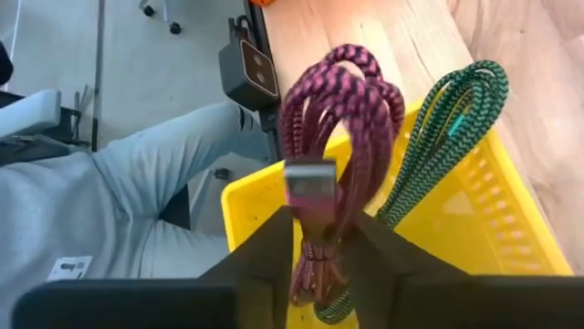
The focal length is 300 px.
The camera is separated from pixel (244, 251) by 6.8 cm.
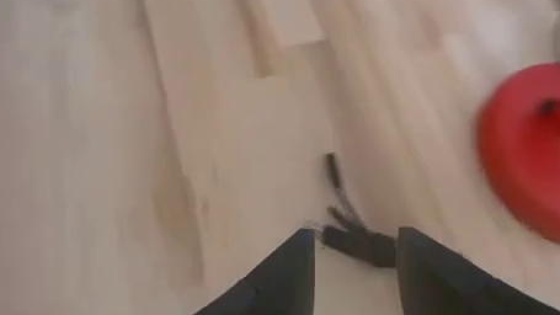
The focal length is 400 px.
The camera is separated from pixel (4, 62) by 31.5 cm.
